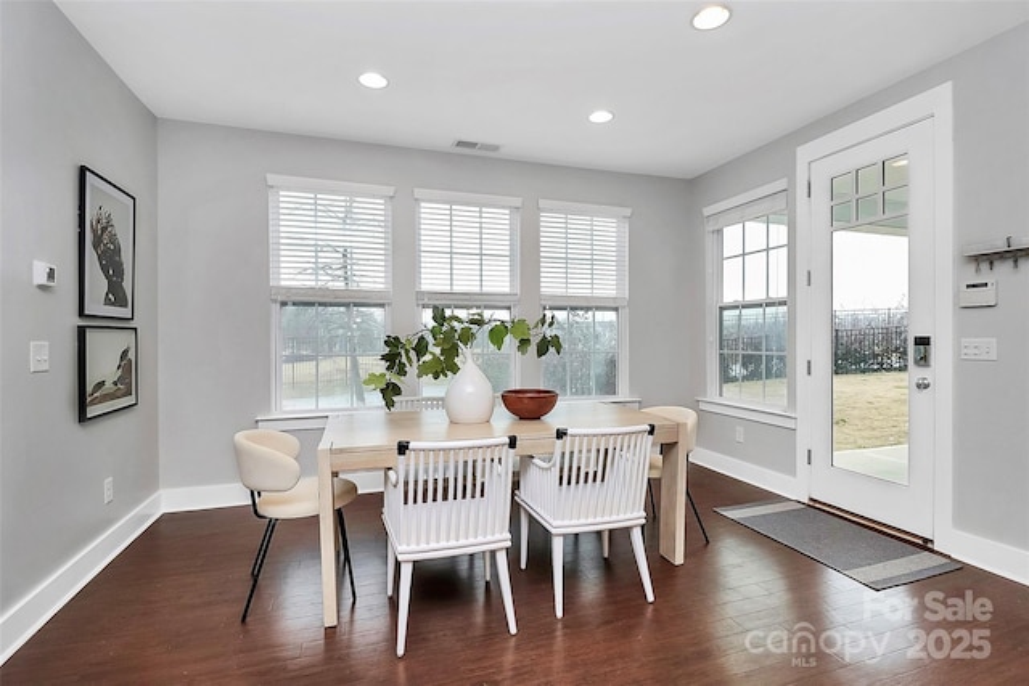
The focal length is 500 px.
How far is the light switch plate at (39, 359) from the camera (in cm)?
218.0
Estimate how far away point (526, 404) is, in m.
2.777
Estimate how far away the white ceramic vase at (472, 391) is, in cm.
269.5
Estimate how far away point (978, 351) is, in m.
2.666
